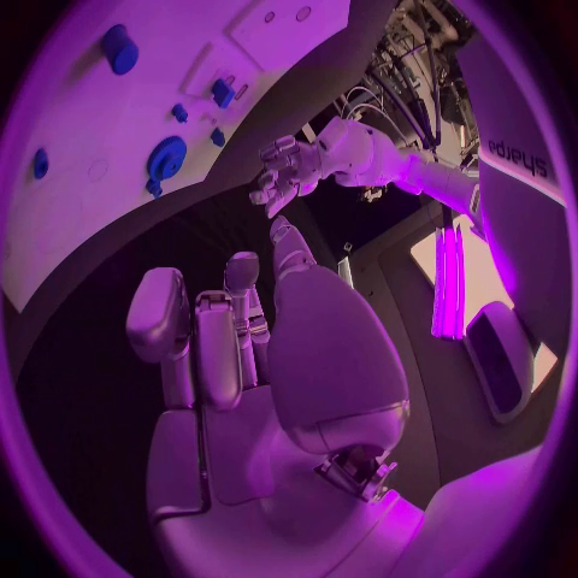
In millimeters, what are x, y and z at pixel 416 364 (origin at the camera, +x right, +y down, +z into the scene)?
(1228, 564, 1163)

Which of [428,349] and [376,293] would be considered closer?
[428,349]

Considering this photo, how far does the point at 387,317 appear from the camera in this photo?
1.71m

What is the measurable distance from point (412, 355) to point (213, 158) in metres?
1.83

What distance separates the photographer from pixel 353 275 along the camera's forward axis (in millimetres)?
2656

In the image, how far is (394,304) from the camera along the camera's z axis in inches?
68.17

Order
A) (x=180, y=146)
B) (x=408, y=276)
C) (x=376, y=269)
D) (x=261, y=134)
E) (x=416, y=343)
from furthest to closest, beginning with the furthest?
(x=376, y=269)
(x=408, y=276)
(x=416, y=343)
(x=261, y=134)
(x=180, y=146)

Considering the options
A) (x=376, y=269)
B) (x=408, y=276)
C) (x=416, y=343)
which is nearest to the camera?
(x=416, y=343)

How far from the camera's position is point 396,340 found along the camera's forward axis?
1455 mm

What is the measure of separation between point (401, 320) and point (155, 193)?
81.08 inches

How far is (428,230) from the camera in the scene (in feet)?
6.21

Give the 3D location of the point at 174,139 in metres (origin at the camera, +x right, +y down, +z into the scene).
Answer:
(-0.141, -0.153, 0.146)

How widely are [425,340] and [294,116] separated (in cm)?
178.0

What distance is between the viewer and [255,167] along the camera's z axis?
23.33 inches

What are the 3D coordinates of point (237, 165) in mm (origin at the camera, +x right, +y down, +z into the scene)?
(-142, -301, 432)

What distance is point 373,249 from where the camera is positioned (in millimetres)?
2643

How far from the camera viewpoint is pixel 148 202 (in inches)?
8.77

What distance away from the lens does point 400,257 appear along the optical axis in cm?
207.4

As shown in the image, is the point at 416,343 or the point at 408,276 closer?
the point at 416,343

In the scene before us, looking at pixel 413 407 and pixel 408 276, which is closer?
pixel 413 407

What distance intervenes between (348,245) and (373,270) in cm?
83.4

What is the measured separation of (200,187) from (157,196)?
20.3cm

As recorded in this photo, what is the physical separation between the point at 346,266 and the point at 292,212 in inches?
59.14
